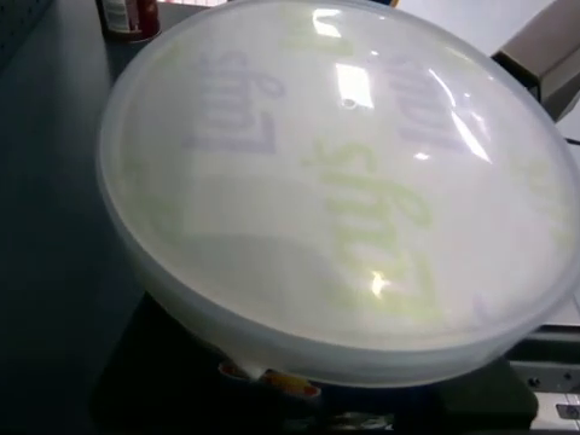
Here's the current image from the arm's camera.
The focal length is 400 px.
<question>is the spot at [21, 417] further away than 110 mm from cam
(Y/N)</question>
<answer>Y.</answer>
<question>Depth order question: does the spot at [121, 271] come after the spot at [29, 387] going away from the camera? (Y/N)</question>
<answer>Y.</answer>
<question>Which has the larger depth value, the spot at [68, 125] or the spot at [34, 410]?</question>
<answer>The spot at [68, 125].</answer>
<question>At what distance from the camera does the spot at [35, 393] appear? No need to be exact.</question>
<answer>About 208 mm.</answer>
